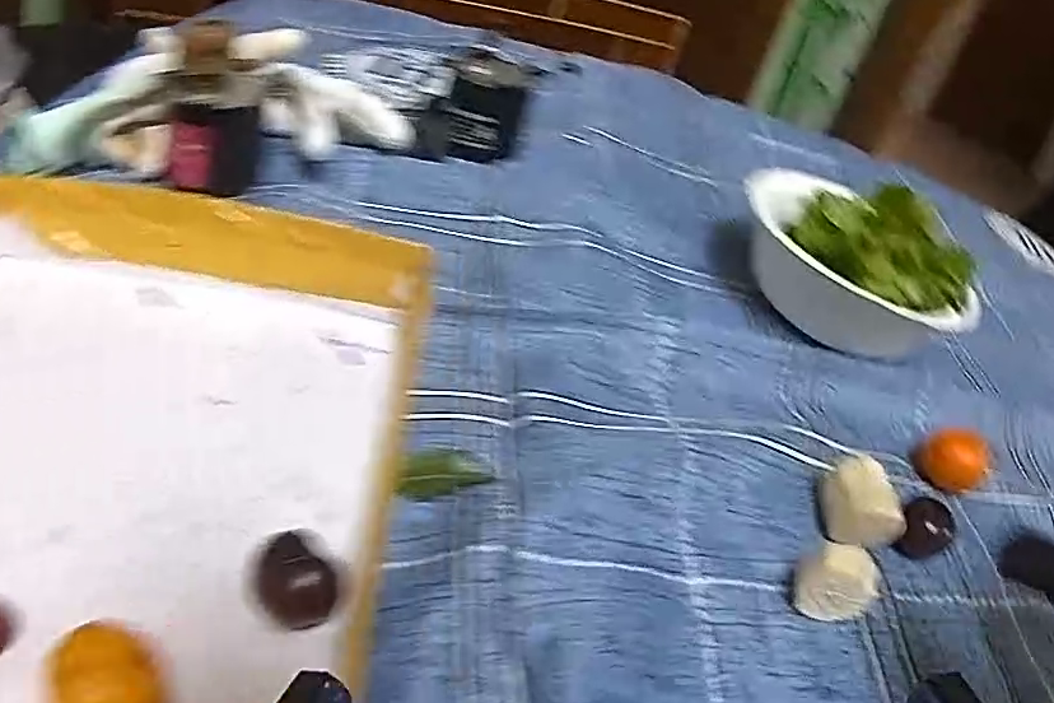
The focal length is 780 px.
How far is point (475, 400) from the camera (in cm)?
30.2
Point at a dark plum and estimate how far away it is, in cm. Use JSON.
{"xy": [298, 577], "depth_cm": 20.1}
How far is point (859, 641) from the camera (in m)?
0.28
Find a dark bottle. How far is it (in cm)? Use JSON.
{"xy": [215, 144], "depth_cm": 32.4}
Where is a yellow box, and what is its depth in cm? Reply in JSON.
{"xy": [190, 218], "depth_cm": 27.2}
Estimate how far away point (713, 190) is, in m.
0.51
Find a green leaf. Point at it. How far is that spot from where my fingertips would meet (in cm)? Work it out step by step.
Where the fingertips would meet: at (630, 668), depth ~ 13.1 cm
Green leaf: at (444, 475), depth ~ 26.7 cm
Forward = object depth - fingertip depth = 26.7 - 13.1 = 13.6 cm
Right of the fingertips ~ -6.5 cm
Down from the fingertips ~ -3.1 cm
Total distance = sqrt(forward**2 + right**2 + down**2) = sqrt(13.6**2 + (-6.5)**2 + (-3.1)**2) = 15.4 cm
